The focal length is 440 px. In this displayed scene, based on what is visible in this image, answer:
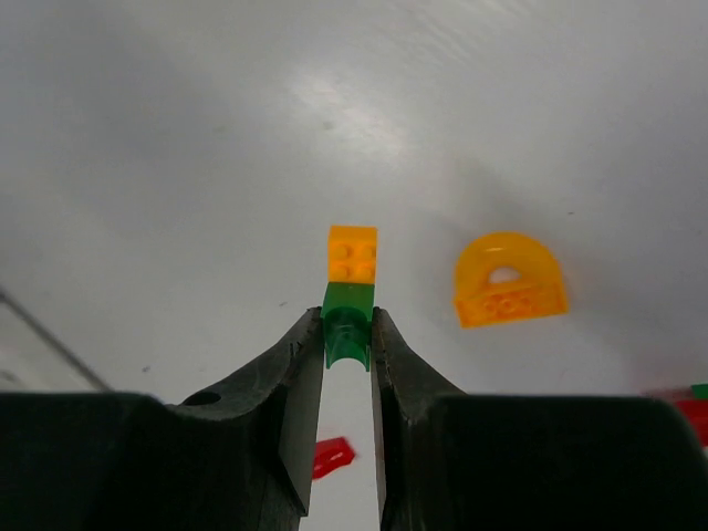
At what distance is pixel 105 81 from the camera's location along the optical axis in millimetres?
240

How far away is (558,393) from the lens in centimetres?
21.1

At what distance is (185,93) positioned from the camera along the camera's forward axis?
22.3 centimetres

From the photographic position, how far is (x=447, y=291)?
21.2 centimetres

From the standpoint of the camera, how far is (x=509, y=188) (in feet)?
0.593

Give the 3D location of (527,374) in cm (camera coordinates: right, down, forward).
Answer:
(8.1, 5.5, 21.4)

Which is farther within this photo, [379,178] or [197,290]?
[197,290]

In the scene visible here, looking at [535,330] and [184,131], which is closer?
[535,330]

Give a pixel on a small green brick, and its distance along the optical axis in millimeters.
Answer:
[351, 321], 129 millimeters

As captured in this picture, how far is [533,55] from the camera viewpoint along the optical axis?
0.158 metres

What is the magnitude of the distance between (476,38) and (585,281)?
0.109m

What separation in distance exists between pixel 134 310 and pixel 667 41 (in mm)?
339

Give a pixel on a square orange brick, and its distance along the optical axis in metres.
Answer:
[352, 254], 0.140 metres

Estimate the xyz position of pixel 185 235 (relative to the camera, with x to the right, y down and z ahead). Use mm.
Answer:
(-109, -17, 266)

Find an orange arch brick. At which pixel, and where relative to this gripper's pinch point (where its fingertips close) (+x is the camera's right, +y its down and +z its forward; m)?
(509,279), offset (0.071, -0.011, 0.046)

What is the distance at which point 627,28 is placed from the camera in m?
0.145

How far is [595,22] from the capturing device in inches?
5.80

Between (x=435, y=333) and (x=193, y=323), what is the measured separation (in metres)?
0.171

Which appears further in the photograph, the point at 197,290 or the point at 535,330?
the point at 197,290

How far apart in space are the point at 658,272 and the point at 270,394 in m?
0.166
